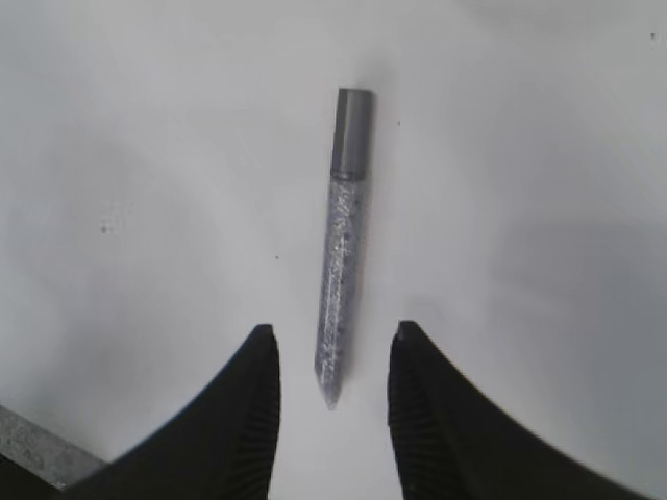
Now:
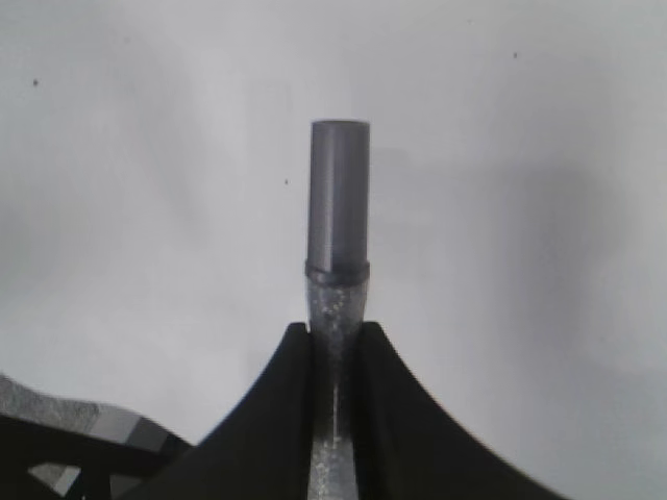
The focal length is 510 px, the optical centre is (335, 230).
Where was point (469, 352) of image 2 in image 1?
[467, 364]
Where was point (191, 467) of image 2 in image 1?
on the gripper
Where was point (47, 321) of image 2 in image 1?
[145, 413]
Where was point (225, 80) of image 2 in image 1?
[225, 195]
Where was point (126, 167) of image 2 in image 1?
[176, 275]
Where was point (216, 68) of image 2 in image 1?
[217, 189]
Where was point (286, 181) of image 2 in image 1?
[284, 257]
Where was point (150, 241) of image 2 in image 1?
[203, 328]
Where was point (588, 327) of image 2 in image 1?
[555, 318]
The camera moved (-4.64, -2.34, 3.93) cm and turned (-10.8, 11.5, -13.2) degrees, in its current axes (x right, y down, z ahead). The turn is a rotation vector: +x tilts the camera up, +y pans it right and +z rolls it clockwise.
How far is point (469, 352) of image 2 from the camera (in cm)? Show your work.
Same point in image 1: (467, 364)
Lens distortion: small
Without the rotation = (467, 364) rotated by (10.8, -11.5, 13.2) degrees = (339, 277)
Shift in x = 339 − 469 = -130 px
Pixels from centre = 339 − 335 = 4 px
Depth = (focal length × move right − pixels from centre × move ahead) / shift = (510 × (-4.64) − 4 × 3.93) / (-130) = (-2366.4 − 15.72) / (-130) = -2382.12 / (-130) = 18.3 cm
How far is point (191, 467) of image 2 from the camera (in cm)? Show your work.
Same point in image 1: it moves with the camera, so can't triangulate
Estimated depth ≈ 6.6 cm
